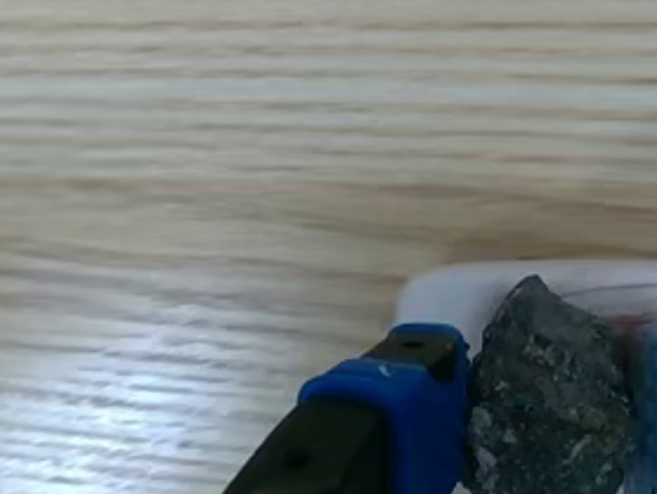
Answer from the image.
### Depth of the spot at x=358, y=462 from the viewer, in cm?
Approximately 10.1 centimetres.

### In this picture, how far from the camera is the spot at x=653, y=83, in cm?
Approximately 12.0 centimetres.

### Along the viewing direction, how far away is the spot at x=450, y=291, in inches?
Approximately 4.9 inches.

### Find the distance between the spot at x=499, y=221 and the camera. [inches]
Approximately 5.2 inches.

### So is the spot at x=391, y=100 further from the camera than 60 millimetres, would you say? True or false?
True.

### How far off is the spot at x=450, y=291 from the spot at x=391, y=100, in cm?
Approximately 2.9 centimetres.

